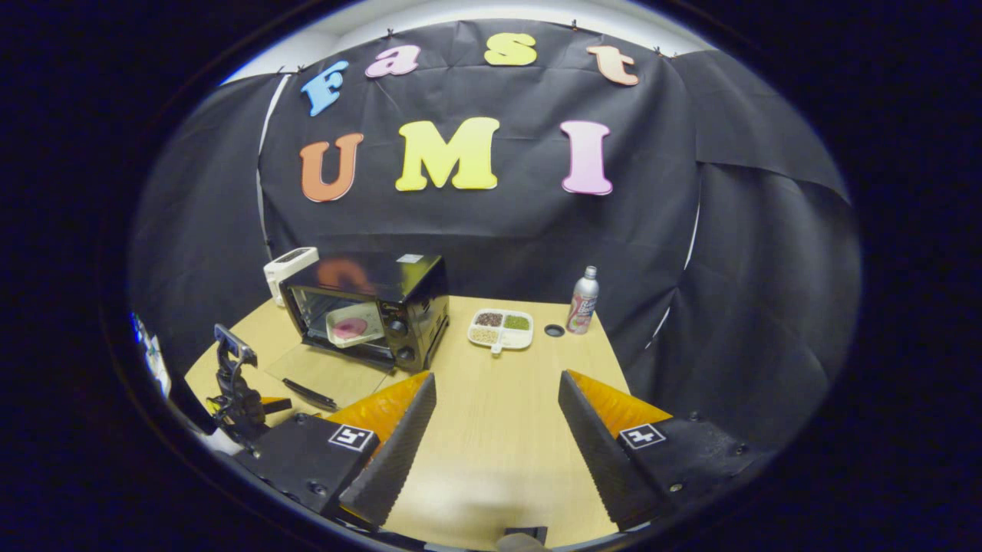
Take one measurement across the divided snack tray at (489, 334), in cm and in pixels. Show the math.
True span ≈ 15.7 cm
Opposite edges: (469, 328), (532, 336)
Apparent span = √((532 - 469)² + (336 - 328)²) = 64 px
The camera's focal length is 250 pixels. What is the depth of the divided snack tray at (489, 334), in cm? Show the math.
Distance = focal length · true span / apparent span = 250 · 15.7 / 64 = 61.3 cm
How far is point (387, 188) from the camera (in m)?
0.73
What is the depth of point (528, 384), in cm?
43.6
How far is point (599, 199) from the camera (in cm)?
67.0
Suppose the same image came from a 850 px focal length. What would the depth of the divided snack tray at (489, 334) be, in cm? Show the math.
Distance = focal length · true span / apparent span = 850 · 15.7 / 64 = 208.5 cm
